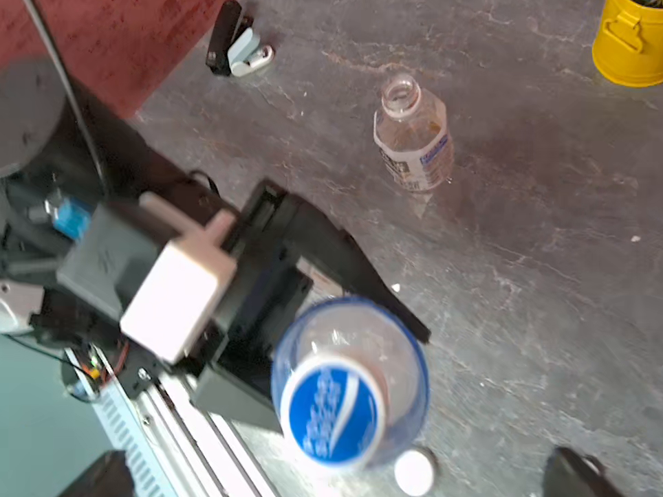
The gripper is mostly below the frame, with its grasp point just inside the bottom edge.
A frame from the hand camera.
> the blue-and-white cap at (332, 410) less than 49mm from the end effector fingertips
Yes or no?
yes
